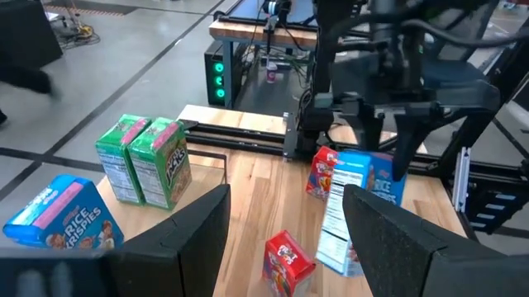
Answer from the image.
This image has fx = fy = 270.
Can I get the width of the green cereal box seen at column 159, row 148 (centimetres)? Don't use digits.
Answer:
Eight centimetres
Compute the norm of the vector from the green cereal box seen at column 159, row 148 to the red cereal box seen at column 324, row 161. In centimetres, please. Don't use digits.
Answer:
Thirty-four centimetres
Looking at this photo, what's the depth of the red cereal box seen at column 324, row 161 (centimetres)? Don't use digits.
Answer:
Fifty-six centimetres
